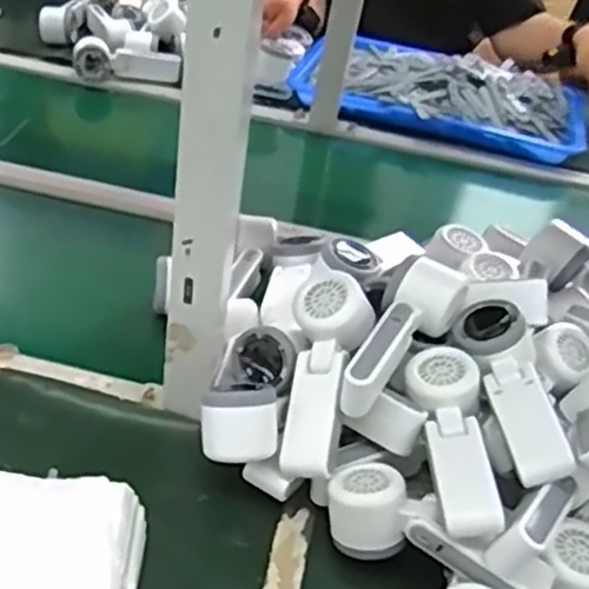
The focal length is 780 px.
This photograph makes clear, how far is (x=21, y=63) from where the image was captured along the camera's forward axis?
4.299ft

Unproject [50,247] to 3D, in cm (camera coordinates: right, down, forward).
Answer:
(-84.3, -16.1, 266.4)

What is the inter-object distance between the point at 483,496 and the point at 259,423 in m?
0.168

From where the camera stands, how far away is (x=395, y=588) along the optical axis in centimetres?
57.4

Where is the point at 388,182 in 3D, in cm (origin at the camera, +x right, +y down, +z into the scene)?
(14.9, -17.9, 128.5)

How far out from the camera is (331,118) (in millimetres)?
1245

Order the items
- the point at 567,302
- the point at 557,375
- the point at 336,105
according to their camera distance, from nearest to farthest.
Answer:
the point at 557,375 → the point at 567,302 → the point at 336,105

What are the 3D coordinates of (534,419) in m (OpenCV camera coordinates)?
(0.177, 0.093, 0.587)

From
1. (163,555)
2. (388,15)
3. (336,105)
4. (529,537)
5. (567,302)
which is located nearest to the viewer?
(529,537)

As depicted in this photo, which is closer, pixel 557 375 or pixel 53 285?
pixel 557 375

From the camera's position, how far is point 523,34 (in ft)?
5.256

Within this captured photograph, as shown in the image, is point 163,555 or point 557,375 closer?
point 163,555

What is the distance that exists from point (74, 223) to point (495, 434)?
2.240 meters

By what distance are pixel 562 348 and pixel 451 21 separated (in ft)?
4.089

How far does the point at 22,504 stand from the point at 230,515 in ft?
0.528

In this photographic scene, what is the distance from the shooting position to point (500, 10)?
172.1 centimetres

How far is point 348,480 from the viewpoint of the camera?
582 mm

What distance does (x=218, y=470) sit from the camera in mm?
626

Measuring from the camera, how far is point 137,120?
1.323 metres

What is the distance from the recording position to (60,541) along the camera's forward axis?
51.2 centimetres

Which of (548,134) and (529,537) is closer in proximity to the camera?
(529,537)

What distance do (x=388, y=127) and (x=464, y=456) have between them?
30.31 inches

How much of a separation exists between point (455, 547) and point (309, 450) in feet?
0.410
